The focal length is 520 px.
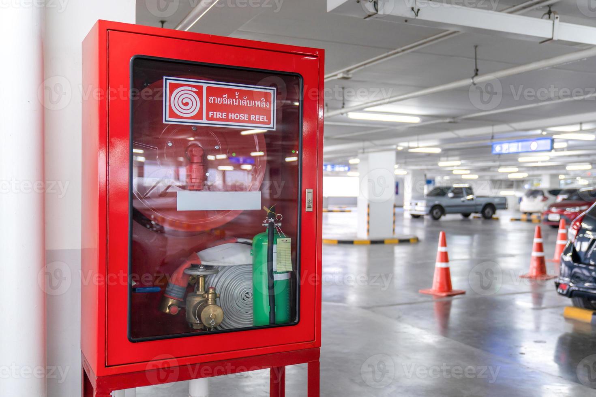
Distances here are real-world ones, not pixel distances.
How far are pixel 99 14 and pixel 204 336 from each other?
160 cm

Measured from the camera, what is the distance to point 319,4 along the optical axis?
4.64 m

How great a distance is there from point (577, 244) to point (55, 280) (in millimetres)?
4748

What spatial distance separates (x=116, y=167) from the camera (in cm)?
208

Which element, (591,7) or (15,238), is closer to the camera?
(15,238)

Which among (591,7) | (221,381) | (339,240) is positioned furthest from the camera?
(339,240)

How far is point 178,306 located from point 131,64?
1.09 m

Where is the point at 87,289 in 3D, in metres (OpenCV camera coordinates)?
(-0.92, 0.40, 2.28)

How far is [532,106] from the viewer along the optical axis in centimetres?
942

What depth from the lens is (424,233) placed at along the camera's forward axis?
55.4 feet

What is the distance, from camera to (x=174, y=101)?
87.4 inches

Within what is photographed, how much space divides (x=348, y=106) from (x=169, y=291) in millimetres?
8518

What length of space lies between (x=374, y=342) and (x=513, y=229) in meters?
15.8

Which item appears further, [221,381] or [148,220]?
[221,381]

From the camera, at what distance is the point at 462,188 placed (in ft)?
79.6

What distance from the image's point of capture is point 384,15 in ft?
11.7

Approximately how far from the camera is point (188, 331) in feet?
7.78

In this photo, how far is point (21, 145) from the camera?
2.15 meters

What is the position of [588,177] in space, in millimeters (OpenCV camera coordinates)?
(21761, -1594, 39188)

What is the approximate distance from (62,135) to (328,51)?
4.36 meters

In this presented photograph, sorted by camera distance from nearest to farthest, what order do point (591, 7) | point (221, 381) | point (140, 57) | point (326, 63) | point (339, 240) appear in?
1. point (140, 57)
2. point (221, 381)
3. point (591, 7)
4. point (326, 63)
5. point (339, 240)

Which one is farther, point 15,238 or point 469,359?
point 469,359

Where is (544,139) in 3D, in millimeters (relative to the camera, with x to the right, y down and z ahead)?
(5562, -1323, 11812)
